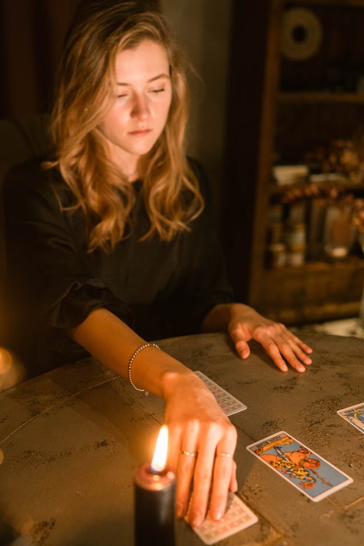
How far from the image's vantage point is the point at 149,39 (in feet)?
4.51

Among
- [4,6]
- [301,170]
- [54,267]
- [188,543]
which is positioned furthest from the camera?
[301,170]

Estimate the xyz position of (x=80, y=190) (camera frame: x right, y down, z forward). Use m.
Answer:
(-0.29, -0.23, 1.52)

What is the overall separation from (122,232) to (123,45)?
1.66 ft

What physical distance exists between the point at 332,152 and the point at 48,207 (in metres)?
2.20

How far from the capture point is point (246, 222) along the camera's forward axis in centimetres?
293

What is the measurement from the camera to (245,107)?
2.82 meters

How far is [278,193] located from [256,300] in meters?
0.61

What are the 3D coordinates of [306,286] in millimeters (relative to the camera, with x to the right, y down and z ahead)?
(725, 81, 3087)

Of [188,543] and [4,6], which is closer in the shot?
[188,543]

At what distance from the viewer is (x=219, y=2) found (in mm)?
2877

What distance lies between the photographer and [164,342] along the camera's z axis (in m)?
1.25

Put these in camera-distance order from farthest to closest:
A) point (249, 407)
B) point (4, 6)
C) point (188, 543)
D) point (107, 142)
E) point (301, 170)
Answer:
point (301, 170)
point (4, 6)
point (107, 142)
point (249, 407)
point (188, 543)

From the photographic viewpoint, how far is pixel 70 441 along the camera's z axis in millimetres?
902

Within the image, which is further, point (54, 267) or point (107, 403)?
point (54, 267)

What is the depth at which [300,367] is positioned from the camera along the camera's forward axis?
1.14 meters

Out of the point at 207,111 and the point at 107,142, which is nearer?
the point at 107,142

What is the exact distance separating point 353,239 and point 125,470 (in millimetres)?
2699

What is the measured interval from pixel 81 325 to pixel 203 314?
52 centimetres

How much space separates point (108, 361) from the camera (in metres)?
1.07

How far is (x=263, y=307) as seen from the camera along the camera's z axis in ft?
9.99

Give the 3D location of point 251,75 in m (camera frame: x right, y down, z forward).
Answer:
(0.35, -1.01, 2.73)

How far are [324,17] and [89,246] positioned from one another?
2270 mm
